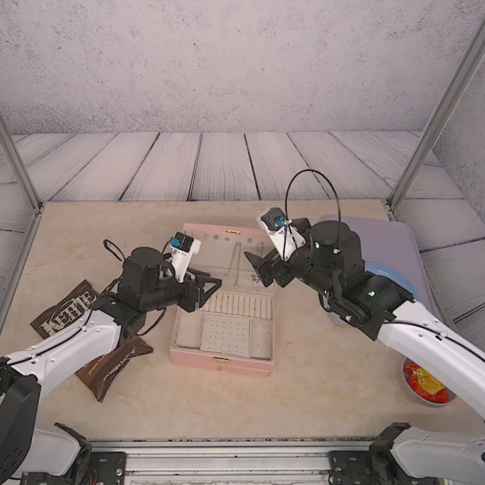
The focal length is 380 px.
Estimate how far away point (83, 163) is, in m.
1.160
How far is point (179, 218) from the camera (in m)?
1.199
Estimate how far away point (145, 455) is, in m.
0.778
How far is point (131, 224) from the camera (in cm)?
118.4
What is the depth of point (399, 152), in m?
1.126
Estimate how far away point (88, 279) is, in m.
1.042
